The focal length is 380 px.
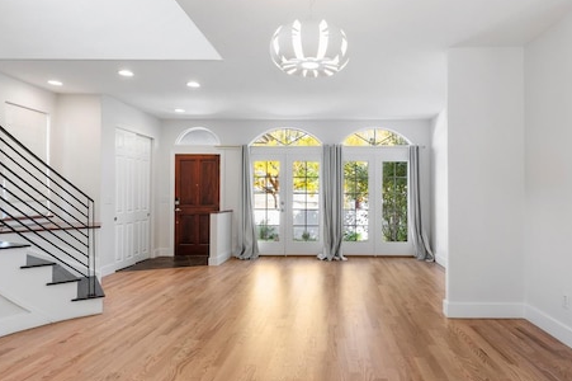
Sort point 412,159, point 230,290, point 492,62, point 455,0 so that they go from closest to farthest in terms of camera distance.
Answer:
point 455,0 → point 492,62 → point 230,290 → point 412,159

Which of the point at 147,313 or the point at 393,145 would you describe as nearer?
the point at 147,313

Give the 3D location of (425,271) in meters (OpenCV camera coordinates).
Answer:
(2.30, 1.32, 5.95)

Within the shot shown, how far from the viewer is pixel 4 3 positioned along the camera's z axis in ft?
15.0

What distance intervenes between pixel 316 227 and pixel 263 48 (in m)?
4.36

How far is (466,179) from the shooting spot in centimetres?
363

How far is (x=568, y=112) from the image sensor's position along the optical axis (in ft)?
9.38

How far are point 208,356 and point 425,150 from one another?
5.76 metres

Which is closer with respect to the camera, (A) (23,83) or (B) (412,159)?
(A) (23,83)

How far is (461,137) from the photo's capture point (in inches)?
144

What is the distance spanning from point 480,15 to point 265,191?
537 centimetres

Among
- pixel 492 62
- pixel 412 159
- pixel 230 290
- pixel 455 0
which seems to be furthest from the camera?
pixel 412 159

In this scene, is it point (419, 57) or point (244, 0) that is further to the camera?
point (419, 57)

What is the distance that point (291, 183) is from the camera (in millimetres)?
7631

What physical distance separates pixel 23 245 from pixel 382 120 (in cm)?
590

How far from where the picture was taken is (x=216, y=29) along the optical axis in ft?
11.6

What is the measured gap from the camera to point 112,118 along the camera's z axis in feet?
20.5

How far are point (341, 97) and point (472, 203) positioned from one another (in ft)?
9.10

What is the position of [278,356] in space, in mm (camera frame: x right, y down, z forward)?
(-44, 1245, 2858)

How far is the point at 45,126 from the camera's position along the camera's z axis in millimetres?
5970

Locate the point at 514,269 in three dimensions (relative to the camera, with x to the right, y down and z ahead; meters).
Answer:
(2.30, 0.80, 3.56)

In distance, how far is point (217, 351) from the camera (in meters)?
3.01

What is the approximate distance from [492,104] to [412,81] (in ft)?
4.65
